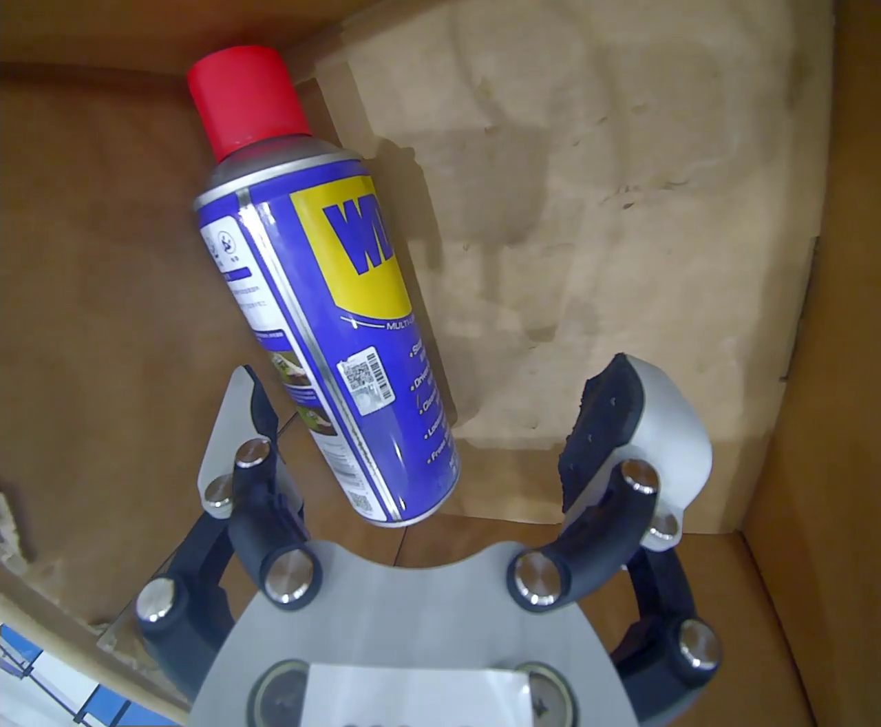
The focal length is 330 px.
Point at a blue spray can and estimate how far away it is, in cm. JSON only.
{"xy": [330, 323], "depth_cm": 11.1}
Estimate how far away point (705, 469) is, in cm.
7.1
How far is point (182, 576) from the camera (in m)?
0.07
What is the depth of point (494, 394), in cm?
18.1
